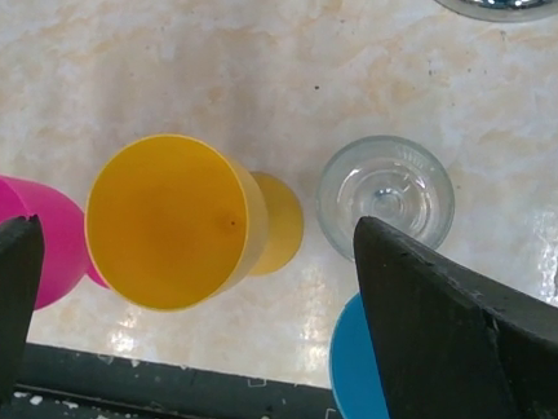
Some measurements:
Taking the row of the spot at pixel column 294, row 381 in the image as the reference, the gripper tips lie above it.
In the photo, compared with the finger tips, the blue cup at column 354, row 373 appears lower.
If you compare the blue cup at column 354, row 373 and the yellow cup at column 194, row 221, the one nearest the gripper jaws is the blue cup.
